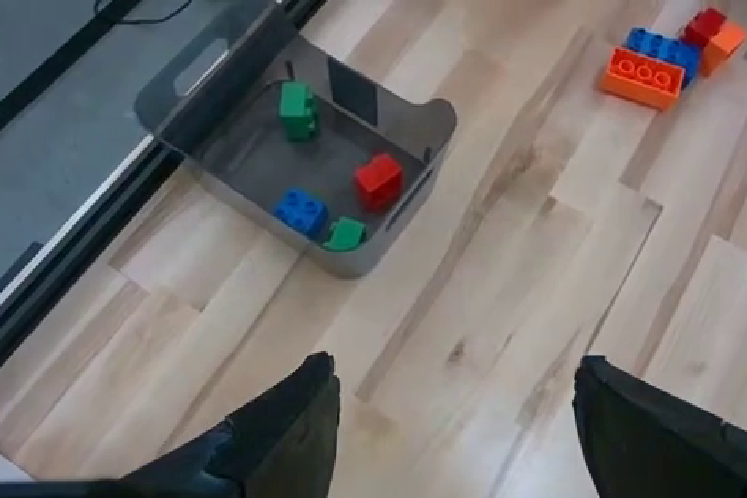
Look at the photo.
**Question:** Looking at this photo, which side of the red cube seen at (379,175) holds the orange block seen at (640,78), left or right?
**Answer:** Right.

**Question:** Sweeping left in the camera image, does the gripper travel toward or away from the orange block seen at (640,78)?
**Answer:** Away from.

